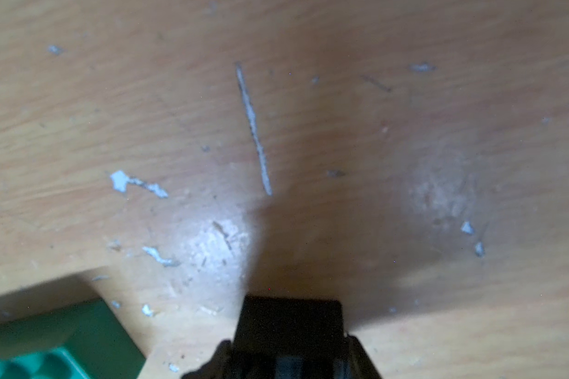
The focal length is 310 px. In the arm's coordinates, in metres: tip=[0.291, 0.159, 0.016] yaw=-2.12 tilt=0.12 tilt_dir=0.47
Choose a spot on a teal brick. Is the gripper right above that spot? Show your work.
Teal brick: pixel (43, 364)
Going straight down, the gripper lands at: (285, 328)
Offset right in the image ≈ -0.070 m
Offset up in the image ≈ -0.001 m
Image right, in the arm's axes = (cos(yaw), sin(yaw)) = (cos(-2.12), sin(-2.12)) = (-0.522, -0.853)
Image up, in the arm's axes = (-sin(yaw), cos(yaw)) = (0.853, -0.522)
Move = offset right * image right + offset up * image up = -0.070 * (-0.522, -0.853) + (-0.001) * (0.853, -0.522) = (0.036, 0.060) m
Goal = tip + move = (0.291, 0.159) + (0.036, 0.060) = (0.327, 0.219) m
Distance to move = sqrt(0.036^2 + 0.060^2) = 0.070 m
Lined up (within 0.02 m)? 0.070 >= 0.02, so no
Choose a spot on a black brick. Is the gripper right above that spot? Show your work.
Black brick: pixel (288, 325)
Going straight down, the gripper lands at: (285, 328)
Offset right in the image ≈ 0.002 m
Offset up in the image ≈ 0.012 m
Image right, in the arm's axes = (cos(yaw), sin(yaw)) = (cos(-2.12), sin(-2.12)) = (-0.522, -0.853)
Image up, in the arm's axes = (-sin(yaw), cos(yaw)) = (0.853, -0.522)
Move = offset right * image right + offset up * image up = 0.002 * (-0.522, -0.853) + 0.012 * (0.853, -0.522) = (0.009, -0.008) m
Goal = tip + move = (0.291, 0.159) + (0.009, -0.008) = (0.300, 0.151) m
Distance to move = sqrt(0.009^2 + (-0.008)^2) = 0.012 m
Lined up (within 0.02 m)? 0.012 < 0.02, so yes
